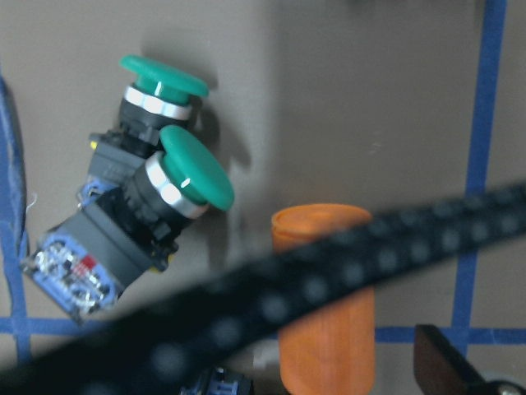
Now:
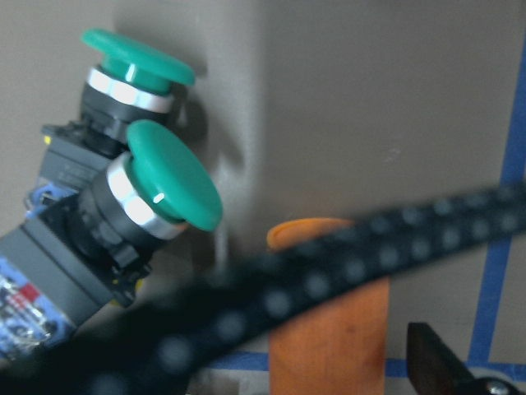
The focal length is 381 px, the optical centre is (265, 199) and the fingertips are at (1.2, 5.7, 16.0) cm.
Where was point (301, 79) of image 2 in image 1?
[295, 88]
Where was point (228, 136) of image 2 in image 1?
[236, 137]
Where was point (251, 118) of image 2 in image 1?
[255, 122]
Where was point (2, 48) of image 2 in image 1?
[51, 73]
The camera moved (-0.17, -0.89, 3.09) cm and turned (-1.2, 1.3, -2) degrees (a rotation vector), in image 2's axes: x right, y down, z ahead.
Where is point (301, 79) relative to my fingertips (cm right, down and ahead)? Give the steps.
In image 1: (295, 88)
Lens distortion: small, but the parallax is too slight for a reliable depth
Depth by eye ~ 15.1 cm
Right of the camera = (x - centre x) * depth / focal length = (301 - 265) * 15.1 / 381 = 1.4 cm
Down from the camera = (y - centre y) * depth / focal length = (79 - 199) * 15.1 / 381 = -4.8 cm
From the fingertips = (right, down, depth) - fingertips = (1.4, -4.8, 15.1) - (1.2, 5.7, 16.0) = (0.2, -10.5, -0.9) cm
Between the fingers? no
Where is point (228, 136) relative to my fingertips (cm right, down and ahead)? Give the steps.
In image 1: (236, 137)
Lens distortion: small
Corrected for the turn = (236, 137) rotated by (1.2, -1.3, 2) degrees = (230, 128)
Parallax in y = 128 - 136 = -8 px, too small to triangulate
Depth by eye ~ 15.6 cm
Right of the camera = (x - centre x) * depth / focal length = (228 - 265) * 15.6 / 381 = -1.5 cm
Down from the camera = (y - centre y) * depth / focal length = (136 - 199) * 15.6 / 381 = -2.6 cm
From the fingertips = (right, down, depth) - fingertips = (-1.5, -2.6, 15.6) - (1.2, 5.7, 16.0) = (-2.7, -8.3, -0.4) cm
Between the fingers? no
